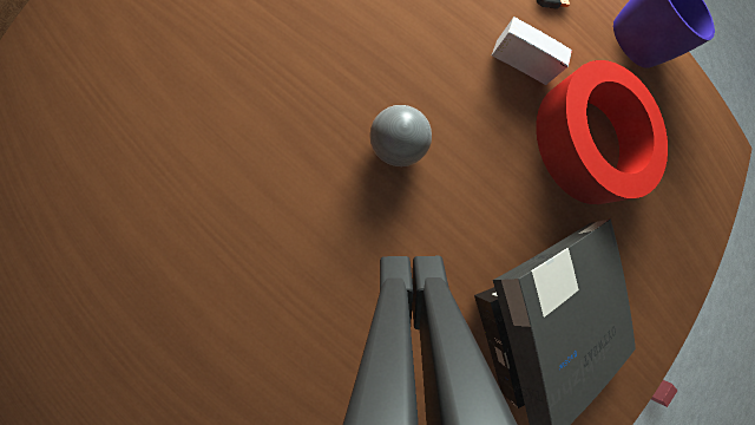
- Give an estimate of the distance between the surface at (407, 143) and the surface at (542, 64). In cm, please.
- 14 cm
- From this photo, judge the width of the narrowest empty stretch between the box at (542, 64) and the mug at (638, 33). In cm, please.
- 11 cm
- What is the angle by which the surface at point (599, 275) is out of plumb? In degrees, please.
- 69 degrees
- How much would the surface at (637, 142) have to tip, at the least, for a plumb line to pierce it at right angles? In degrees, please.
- 90 degrees
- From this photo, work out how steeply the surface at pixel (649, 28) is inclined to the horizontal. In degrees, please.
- 86 degrees
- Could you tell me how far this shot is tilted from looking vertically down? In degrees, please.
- 6 degrees
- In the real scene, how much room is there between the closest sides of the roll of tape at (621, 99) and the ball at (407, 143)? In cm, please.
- 10 cm
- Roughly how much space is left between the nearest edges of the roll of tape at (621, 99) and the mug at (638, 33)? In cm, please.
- 6 cm
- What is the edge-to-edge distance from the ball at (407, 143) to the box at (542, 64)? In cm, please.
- 10 cm
